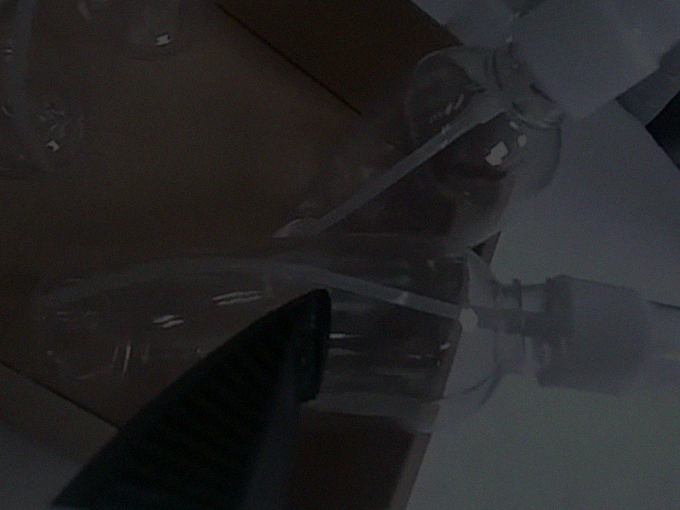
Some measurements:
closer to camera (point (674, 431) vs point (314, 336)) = point (314, 336)
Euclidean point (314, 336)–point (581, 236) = 21 cm
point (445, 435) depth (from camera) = 22 cm
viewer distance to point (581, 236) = 30 cm
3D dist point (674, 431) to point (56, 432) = 23 cm
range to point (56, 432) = 16 cm
